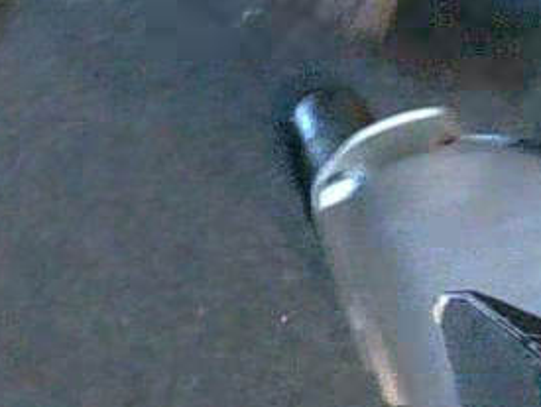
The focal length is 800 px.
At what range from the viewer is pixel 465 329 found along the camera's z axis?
0.11 m

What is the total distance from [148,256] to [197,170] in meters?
0.08

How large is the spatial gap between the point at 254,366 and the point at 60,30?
316 mm

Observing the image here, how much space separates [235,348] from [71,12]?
301 mm

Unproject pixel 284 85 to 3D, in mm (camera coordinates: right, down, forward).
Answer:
(9, -90, 620)

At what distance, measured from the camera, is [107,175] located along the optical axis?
62.6 cm

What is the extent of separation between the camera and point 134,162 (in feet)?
2.07

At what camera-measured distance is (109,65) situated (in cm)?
60.5

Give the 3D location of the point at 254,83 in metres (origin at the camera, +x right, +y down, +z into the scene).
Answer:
(-0.013, -0.092, 0.621)

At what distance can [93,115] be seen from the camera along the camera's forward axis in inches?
24.40

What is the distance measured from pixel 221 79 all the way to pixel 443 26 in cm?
16.5

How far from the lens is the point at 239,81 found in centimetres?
61.7

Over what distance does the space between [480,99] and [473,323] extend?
539mm

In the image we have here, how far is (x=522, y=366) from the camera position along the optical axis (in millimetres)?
95

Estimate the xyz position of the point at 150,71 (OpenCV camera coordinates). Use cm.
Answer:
(-9.2, -10.1, 60.8)

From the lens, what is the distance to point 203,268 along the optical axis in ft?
2.12

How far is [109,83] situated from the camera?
60.7 centimetres

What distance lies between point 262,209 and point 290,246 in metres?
0.04
